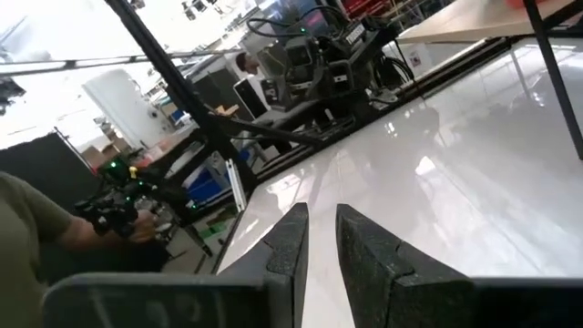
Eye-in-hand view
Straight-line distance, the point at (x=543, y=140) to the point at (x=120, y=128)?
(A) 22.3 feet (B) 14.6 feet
(B) 14.6 feet
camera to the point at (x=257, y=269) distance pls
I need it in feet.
0.2 feet
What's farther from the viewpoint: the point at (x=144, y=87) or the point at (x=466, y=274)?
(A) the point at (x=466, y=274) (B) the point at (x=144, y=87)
(B) the point at (x=144, y=87)
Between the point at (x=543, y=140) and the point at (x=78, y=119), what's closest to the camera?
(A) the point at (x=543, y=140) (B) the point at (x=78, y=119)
(A) the point at (x=543, y=140)
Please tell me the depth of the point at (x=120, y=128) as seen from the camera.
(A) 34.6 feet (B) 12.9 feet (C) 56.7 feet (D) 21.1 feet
(B) 12.9 feet
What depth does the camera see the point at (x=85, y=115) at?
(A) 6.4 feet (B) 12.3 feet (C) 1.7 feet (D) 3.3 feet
(B) 12.3 feet
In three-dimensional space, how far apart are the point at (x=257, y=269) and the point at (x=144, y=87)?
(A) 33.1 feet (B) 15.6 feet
(B) 15.6 feet
